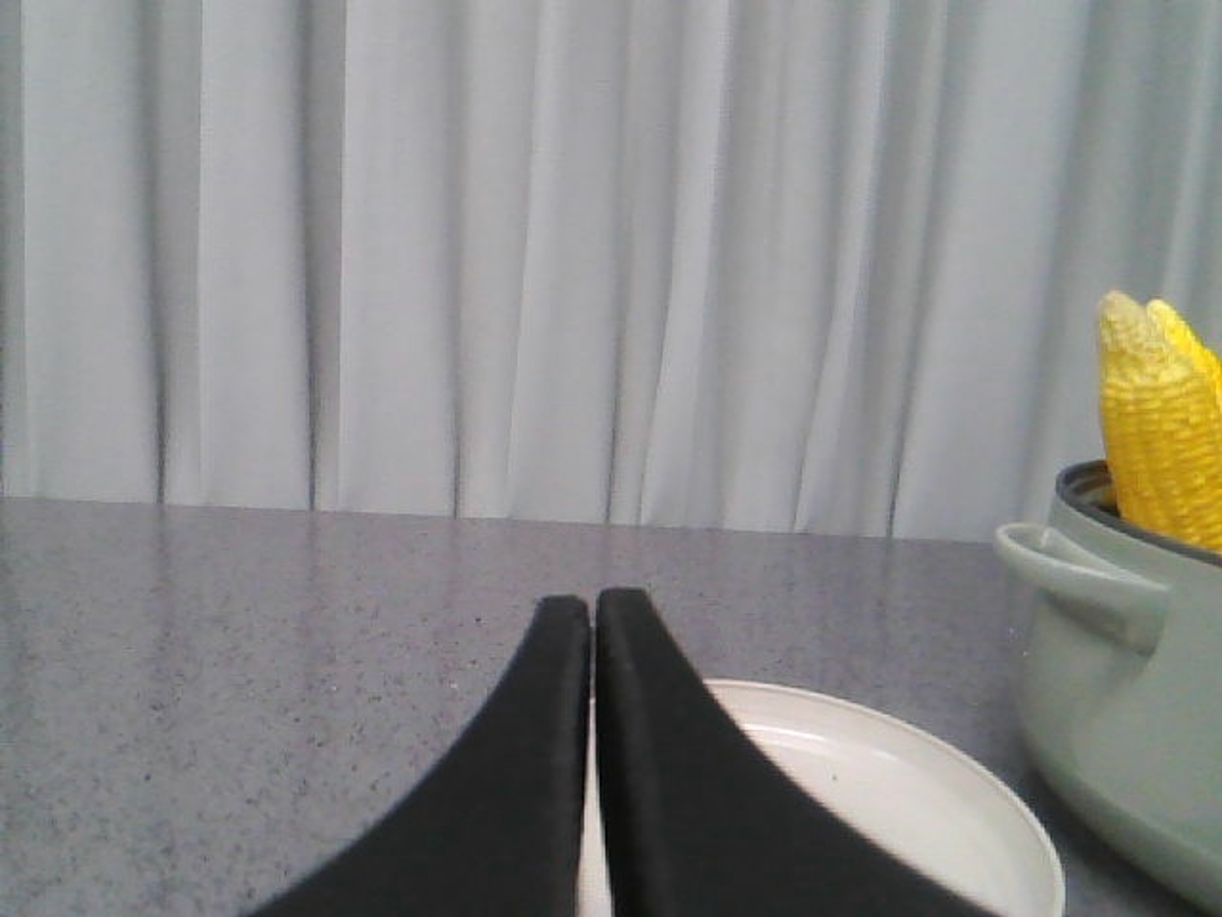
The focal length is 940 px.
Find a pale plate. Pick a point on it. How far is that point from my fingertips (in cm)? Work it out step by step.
Where the fingertips would meet: pixel (592, 655), depth ≈ 12.0 cm
Pale plate: pixel (909, 791), depth ≈ 39.2 cm
Ahead = object depth - fingertip depth = 39.2 - 12.0 = 27.2 cm
Right of the fingertips ≈ 13.1 cm
Down from the fingertips ≈ 12.3 cm
Distance = sqrt(ahead^2 + right^2 + down^2) = sqrt(27.2^2 + 13.1^2 + 12.3^2) = 32.6 cm
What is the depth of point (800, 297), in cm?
77.7
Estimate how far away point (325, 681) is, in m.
0.493
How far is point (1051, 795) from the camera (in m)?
0.420
